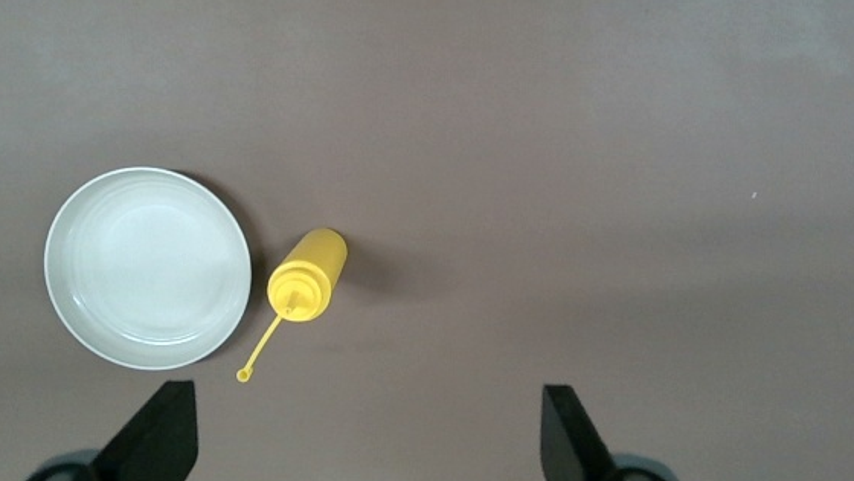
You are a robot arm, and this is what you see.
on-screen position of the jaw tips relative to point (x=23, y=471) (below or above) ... above
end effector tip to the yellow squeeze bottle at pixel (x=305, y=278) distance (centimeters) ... 28.0
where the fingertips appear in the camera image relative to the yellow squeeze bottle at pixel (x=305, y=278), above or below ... below
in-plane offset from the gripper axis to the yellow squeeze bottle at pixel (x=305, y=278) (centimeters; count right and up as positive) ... (-6.5, -4.2)
